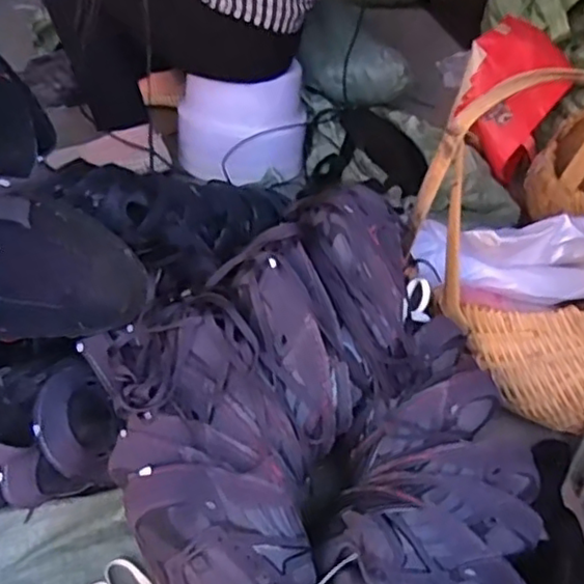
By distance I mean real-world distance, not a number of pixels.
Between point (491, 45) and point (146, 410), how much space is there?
1.063 m

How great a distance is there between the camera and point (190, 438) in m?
0.597

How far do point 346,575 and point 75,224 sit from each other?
43.5 cm

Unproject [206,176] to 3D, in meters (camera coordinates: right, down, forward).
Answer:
(-0.167, -0.227, 1.350)

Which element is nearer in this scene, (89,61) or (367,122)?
(89,61)

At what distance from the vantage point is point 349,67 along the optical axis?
4.903ft

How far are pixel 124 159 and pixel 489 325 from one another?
78.8 centimetres

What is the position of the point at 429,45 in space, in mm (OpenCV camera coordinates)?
(417, -745, 2033)

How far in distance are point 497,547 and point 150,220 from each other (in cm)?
62.2

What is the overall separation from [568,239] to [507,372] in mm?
208

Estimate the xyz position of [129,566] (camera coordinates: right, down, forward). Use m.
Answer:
(-0.169, 0.287, 0.706)

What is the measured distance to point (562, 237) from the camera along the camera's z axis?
2.848 ft

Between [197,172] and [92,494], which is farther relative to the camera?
[197,172]

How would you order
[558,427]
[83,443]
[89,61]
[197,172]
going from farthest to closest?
[197,172], [89,61], [558,427], [83,443]

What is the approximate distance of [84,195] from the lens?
0.952m

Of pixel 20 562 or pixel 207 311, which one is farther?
pixel 20 562

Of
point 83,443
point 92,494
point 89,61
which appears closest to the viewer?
point 83,443

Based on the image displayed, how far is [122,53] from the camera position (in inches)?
48.71

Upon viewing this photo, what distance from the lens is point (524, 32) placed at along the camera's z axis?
131.0cm

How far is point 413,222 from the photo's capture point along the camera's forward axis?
896 mm

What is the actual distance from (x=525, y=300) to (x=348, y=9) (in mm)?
996

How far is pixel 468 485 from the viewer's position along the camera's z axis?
2.225ft

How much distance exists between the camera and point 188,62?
1247 mm
